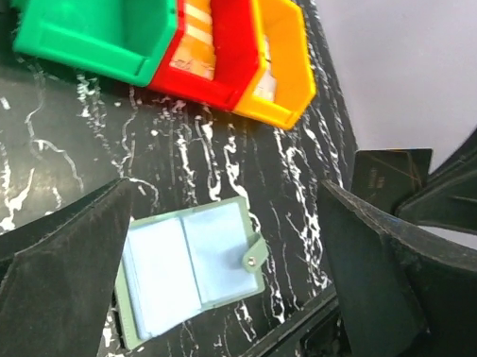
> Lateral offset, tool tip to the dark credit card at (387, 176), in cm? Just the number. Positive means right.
10.7
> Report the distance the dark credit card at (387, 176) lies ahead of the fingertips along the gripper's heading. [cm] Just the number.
5.9
